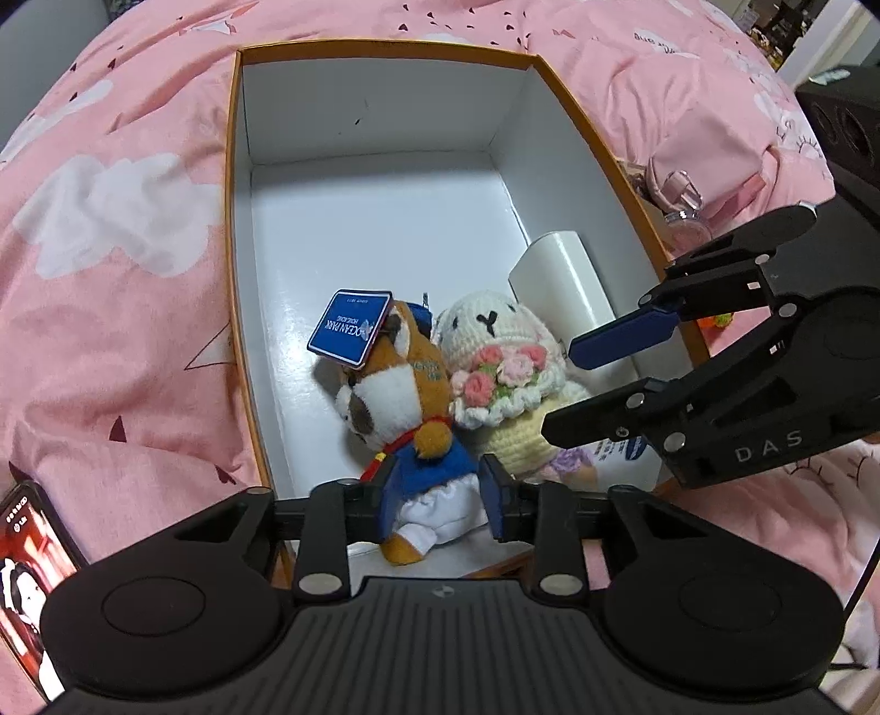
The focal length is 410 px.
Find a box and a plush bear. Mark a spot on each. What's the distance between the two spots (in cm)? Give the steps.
Box: pixel (411, 170), depth ≈ 31.3 cm
Plush bear: pixel (392, 403), depth ≈ 18.2 cm
Offset across the image ≈ 18.0 cm
Depth offset = 31.3 - 18.2 = 13.1 cm
Straight-line distance = √(offset across the image² + depth offset²) = √(18.0² + 13.1²) = 22.3 cm
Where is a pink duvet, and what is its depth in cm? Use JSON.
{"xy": [120, 398], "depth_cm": 14.6}
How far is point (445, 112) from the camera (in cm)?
28.3
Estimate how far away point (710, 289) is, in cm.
14.7
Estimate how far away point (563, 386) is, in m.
0.21
